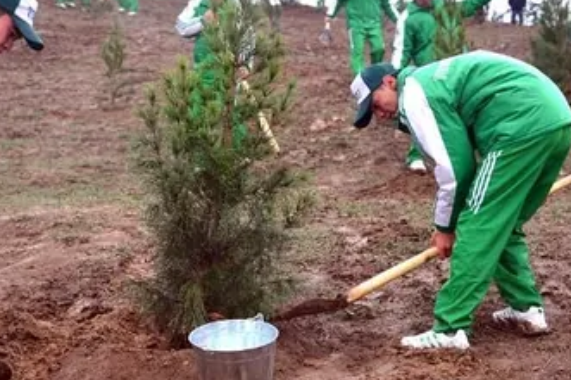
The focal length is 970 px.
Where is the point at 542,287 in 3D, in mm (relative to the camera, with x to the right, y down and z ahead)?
(1514, 576, 5864)

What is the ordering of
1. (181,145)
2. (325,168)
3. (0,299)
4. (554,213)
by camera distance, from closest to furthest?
(181,145) < (0,299) < (554,213) < (325,168)

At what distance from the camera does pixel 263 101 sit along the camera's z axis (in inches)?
179

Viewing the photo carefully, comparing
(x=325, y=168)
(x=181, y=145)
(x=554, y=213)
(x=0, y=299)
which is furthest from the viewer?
(x=325, y=168)

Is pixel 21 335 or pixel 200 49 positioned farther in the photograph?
pixel 200 49

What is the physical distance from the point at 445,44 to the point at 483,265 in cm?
477

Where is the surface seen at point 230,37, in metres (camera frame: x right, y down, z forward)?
(-0.26, -0.72, 4.61)

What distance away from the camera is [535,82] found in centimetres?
485

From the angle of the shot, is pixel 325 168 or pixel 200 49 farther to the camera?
pixel 325 168

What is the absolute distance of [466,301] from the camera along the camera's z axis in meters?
4.81

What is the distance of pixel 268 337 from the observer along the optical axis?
13.8 ft

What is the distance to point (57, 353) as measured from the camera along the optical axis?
4.86 m

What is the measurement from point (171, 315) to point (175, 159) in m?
0.78

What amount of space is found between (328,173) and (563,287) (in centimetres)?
470

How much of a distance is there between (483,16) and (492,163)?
2271 centimetres

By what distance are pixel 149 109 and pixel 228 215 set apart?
64 cm

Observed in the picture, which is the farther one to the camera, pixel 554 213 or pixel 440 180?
pixel 554 213

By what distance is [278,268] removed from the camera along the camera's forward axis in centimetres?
495

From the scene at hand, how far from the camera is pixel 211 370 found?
4.01 metres

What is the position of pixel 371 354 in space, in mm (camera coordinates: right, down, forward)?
(428, 821, 4887)

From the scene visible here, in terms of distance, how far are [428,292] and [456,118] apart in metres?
1.40

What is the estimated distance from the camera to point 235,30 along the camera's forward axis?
463cm

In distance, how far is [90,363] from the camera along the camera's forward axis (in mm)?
4641
